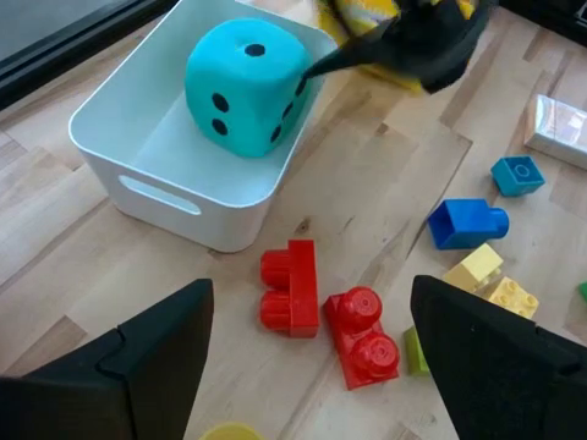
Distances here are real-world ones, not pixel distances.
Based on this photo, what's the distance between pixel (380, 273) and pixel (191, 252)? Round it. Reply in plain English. roughly 6 inches
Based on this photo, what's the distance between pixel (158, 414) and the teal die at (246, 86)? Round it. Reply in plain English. roughly 10 inches
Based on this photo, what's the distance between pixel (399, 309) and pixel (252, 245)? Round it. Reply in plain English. roughly 5 inches
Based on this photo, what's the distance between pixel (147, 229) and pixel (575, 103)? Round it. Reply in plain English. roughly 20 inches
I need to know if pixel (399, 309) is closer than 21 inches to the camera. yes
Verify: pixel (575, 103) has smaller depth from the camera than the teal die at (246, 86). no
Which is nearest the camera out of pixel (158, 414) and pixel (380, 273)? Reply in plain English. Pixel (158, 414) is closest.
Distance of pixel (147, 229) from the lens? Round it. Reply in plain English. The depth is 12 inches.
